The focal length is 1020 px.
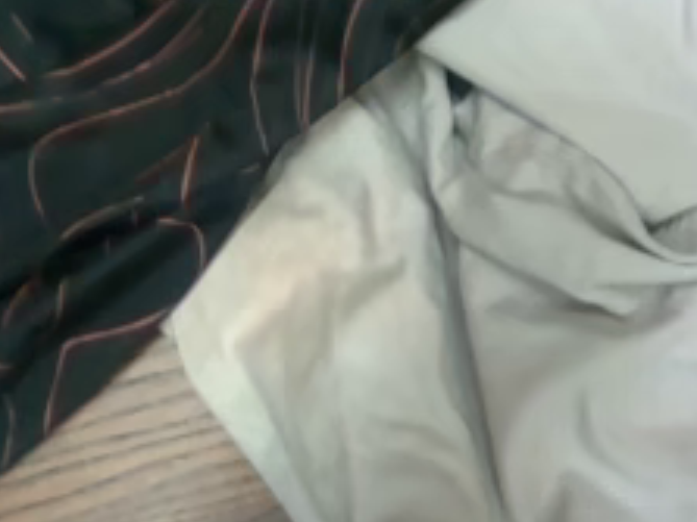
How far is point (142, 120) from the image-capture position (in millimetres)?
337

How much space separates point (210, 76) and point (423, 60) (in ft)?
0.237

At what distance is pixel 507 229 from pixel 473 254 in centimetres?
1.3

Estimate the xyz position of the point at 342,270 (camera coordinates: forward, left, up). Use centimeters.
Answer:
(34.6, 0.3, -0.3)

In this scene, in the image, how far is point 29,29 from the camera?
1.141 ft

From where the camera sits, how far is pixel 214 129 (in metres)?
0.337

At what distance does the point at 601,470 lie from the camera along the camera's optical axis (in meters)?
0.325

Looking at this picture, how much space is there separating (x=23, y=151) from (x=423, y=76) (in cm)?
13.8

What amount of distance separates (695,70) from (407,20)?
0.097 meters

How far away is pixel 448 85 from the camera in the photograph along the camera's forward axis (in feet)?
1.148

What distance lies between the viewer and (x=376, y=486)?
1.118 ft

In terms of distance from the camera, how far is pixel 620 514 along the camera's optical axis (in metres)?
0.322

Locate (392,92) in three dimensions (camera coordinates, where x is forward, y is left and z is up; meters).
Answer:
(0.347, -0.014, 0.057)

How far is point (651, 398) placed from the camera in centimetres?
32.6

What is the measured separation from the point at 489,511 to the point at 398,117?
0.132 m

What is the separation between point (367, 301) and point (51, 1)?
0.153 metres

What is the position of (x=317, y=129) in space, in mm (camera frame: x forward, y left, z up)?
(344, 11, 44)

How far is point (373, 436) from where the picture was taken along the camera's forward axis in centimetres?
34.1
